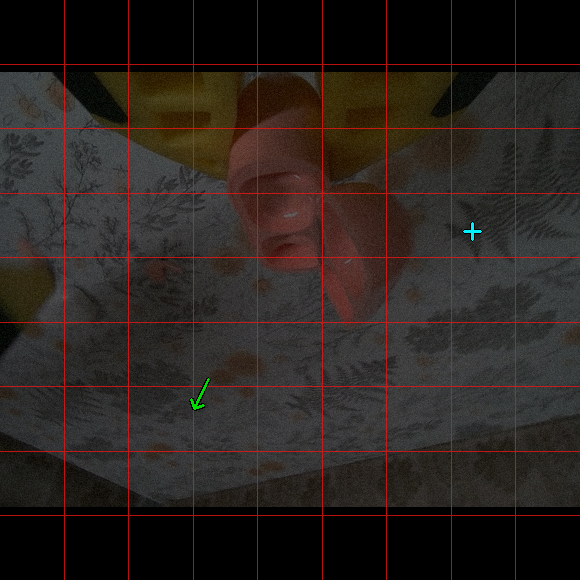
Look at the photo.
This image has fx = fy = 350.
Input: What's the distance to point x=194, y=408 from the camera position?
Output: 0.473 metres
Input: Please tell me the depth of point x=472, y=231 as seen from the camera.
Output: 0.267 metres
